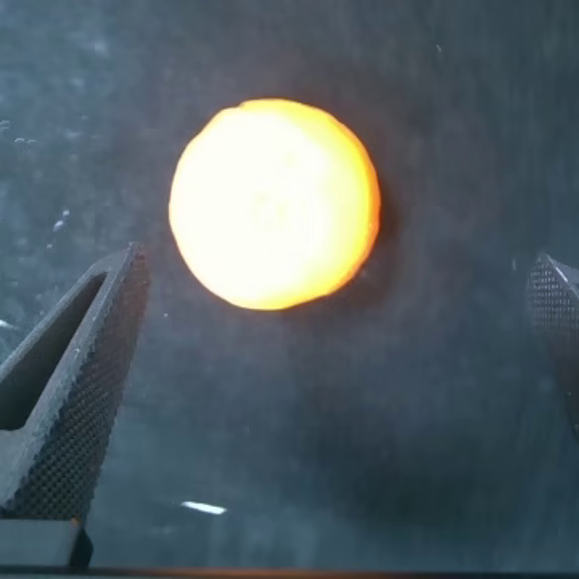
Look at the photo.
What's the actual width across the orange? Approximately 7.0 centimeters
Checking: how far is the orange from my camera right now? Approximately 16.5 centimeters
